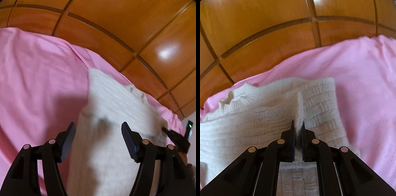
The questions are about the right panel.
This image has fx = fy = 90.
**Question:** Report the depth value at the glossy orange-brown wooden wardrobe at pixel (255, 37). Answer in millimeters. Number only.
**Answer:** 242

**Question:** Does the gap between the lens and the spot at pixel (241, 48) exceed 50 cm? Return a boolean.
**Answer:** False

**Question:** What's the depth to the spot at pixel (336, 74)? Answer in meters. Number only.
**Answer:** 0.214

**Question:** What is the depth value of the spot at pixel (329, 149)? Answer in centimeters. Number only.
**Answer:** 6.7

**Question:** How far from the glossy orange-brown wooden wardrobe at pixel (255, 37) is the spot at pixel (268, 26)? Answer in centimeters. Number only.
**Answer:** 5.5

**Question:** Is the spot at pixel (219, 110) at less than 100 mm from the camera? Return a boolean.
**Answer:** False

